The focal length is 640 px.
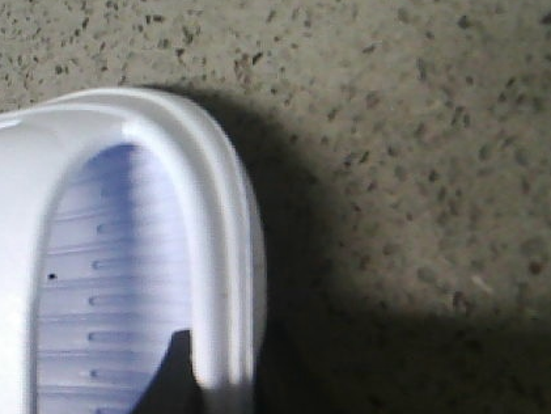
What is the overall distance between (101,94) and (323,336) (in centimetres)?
7.7

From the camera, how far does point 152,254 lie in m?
0.143

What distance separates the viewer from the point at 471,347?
0.116 metres

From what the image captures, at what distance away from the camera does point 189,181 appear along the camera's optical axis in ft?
0.343

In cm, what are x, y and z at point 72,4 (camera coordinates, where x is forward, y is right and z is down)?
(17.9, -5.8, -5.8)

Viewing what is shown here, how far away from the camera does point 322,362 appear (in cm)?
13.0

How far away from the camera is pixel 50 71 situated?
7.17 inches

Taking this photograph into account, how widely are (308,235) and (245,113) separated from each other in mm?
32

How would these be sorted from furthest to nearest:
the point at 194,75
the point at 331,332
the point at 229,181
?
1. the point at 194,75
2. the point at 331,332
3. the point at 229,181

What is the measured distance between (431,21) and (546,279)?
5.2 cm

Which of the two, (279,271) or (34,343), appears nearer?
(34,343)

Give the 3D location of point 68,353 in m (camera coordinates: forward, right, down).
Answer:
(0.148, -0.049, 0.034)

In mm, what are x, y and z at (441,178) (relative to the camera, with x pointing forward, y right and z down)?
(122, 31, -5)

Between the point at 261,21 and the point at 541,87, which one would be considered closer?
the point at 541,87

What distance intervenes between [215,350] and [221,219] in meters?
0.021

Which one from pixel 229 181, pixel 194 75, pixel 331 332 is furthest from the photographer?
pixel 194 75

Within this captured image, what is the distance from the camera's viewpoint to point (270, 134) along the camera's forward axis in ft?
0.465

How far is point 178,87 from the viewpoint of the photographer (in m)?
0.156

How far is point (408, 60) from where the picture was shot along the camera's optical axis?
0.127 metres

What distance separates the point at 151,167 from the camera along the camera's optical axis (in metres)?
0.139

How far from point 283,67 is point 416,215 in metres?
0.045

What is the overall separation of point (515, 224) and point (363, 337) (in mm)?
35
